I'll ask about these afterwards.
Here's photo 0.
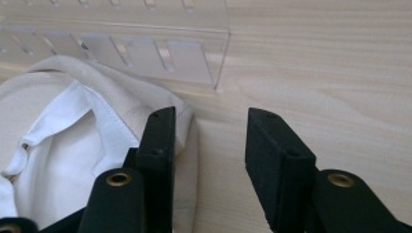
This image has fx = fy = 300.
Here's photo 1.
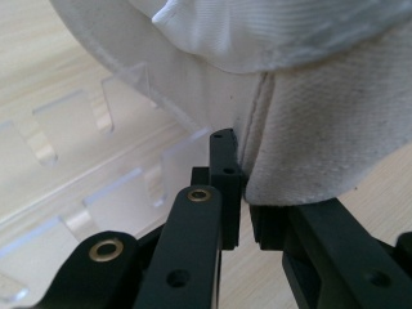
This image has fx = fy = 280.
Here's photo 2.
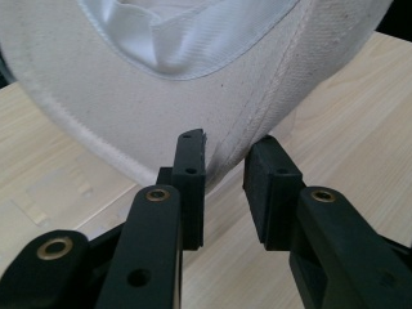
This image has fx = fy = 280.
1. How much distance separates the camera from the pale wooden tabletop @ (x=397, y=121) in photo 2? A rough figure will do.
287 millimetres
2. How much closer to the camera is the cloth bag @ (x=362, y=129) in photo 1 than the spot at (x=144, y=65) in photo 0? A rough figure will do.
199 millimetres
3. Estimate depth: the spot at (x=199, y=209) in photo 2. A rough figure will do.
84 millimetres
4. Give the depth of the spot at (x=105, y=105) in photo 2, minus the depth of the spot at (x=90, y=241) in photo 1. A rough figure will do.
120 millimetres
